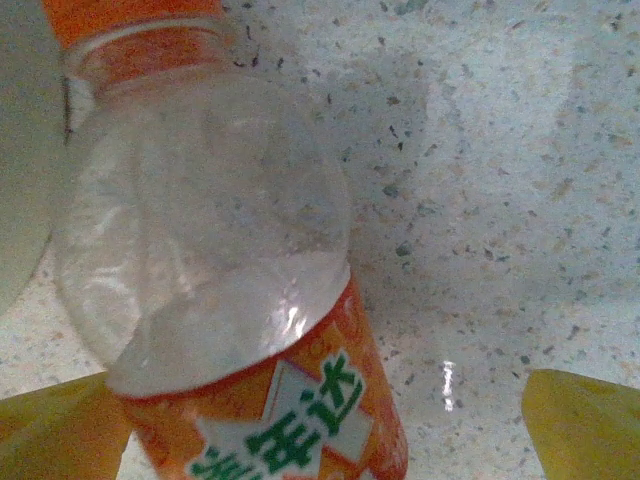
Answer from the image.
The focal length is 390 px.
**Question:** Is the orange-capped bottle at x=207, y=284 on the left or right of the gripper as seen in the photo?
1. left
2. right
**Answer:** 1

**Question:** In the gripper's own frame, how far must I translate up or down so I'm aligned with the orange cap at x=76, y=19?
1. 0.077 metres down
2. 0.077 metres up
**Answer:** 2

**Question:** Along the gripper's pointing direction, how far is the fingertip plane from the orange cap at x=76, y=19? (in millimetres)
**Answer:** 6 millimetres

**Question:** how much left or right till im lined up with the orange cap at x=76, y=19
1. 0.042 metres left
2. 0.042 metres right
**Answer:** 1

